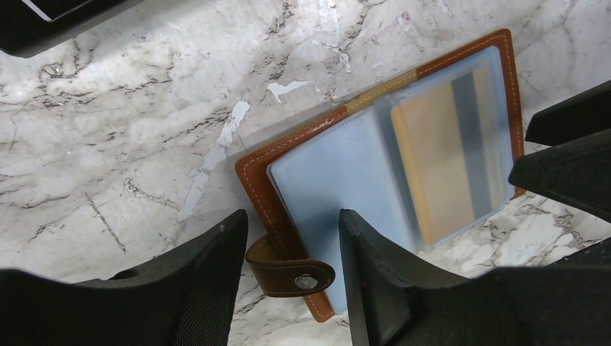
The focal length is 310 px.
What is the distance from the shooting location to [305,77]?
14.3cm

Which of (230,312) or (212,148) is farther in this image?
(212,148)

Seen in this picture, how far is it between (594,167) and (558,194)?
16 mm

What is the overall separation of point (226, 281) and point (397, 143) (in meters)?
0.100

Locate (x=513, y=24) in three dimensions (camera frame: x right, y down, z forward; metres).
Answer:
(0.110, -0.082, 0.166)

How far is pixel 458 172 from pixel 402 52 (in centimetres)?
7.1

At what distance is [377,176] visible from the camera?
15.5cm

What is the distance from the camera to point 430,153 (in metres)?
0.160

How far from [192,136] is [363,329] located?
10.3 centimetres

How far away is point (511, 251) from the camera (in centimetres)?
22.3

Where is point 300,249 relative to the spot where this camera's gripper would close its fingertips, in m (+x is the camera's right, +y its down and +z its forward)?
(0.003, 0.018, 0.010)

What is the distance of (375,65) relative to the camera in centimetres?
15.1

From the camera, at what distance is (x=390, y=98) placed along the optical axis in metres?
0.148

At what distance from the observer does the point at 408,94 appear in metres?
0.148

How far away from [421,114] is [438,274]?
0.098 metres

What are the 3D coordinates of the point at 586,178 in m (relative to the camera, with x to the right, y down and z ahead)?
(0.104, 0.001, 0.116)

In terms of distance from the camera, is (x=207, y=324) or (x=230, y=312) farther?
(x=230, y=312)

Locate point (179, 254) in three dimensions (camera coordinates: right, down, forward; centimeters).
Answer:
(-3.7, 2.2, 9.0)

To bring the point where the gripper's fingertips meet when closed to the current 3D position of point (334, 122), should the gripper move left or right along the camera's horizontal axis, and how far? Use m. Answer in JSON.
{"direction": "right", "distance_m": 0.019}

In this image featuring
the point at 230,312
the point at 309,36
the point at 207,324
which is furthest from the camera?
the point at 309,36

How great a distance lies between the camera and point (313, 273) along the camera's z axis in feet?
0.432

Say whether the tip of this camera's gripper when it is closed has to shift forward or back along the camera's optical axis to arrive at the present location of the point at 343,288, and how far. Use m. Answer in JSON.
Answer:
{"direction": "forward", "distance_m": 0.020}

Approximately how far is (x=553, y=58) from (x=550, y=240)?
0.133 m

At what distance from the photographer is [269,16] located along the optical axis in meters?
0.131

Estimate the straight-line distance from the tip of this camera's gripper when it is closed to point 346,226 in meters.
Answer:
0.034

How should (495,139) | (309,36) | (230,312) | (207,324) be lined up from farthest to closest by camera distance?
(495,139) > (309,36) > (230,312) > (207,324)

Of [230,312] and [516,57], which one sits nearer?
[230,312]
